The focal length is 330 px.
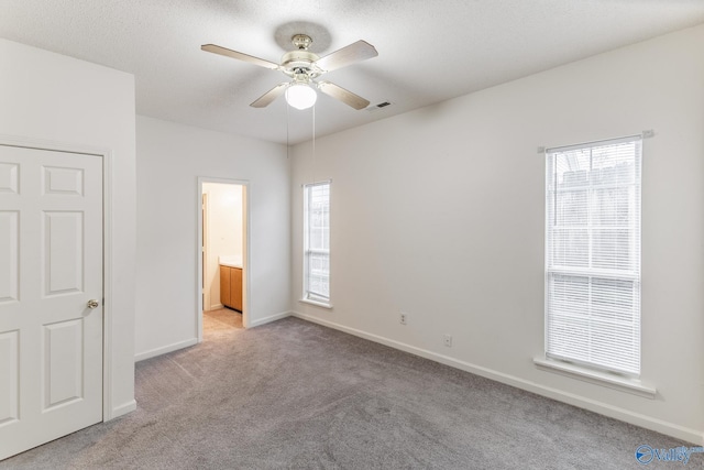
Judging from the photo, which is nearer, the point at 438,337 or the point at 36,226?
the point at 36,226

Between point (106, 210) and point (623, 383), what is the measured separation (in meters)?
4.07

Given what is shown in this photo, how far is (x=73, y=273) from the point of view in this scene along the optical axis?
2371 millimetres

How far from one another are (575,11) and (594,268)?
1.79 metres

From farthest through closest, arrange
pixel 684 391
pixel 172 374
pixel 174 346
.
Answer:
pixel 174 346 > pixel 172 374 > pixel 684 391

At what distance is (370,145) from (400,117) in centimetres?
53

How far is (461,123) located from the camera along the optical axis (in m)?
3.28

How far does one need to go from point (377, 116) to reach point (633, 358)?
10.6 ft

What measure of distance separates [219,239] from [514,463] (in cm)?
521

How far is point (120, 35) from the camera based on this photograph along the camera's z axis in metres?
2.14

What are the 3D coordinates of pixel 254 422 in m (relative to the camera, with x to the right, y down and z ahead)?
(-0.73, 1.40, 2.45)

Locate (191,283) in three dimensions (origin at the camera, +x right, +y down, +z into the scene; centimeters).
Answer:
(-201, 61, 409)

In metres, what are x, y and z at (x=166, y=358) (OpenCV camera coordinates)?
(-2.08, 1.38, 3.65)

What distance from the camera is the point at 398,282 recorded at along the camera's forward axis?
3861 millimetres

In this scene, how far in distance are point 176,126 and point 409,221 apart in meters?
3.02

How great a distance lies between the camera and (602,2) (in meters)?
1.90

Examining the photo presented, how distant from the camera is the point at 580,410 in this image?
2.54 metres

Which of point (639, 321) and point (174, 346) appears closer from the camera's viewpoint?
point (639, 321)

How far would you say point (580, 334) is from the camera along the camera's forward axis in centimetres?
261

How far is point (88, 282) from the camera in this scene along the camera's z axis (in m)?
2.44

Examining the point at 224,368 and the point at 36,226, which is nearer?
the point at 36,226

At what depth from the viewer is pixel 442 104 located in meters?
3.42

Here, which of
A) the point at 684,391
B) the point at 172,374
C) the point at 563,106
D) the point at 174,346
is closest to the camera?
the point at 684,391
